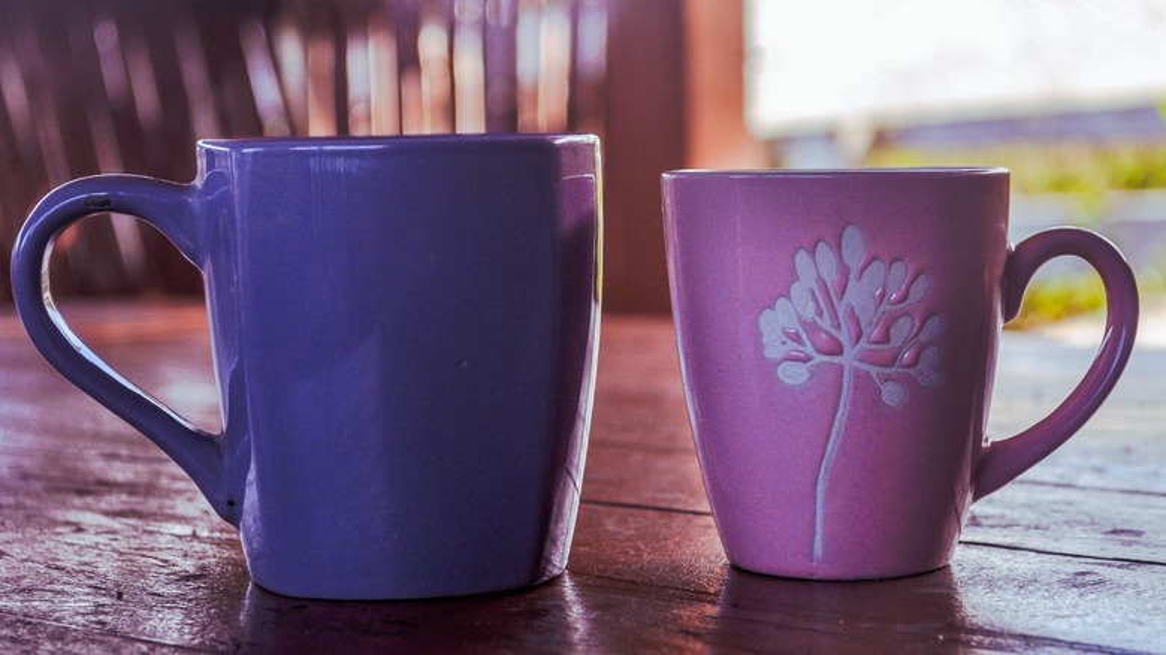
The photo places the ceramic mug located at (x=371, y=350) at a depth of 48.4 cm.
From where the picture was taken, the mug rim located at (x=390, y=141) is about 48.2 cm away.
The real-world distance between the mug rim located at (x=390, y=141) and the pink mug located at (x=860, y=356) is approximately 11.5 cm.
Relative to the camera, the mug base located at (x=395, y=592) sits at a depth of 49.6 cm.
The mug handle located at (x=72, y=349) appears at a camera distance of 51.1 cm.
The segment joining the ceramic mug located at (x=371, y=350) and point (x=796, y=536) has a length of 10.7 cm.
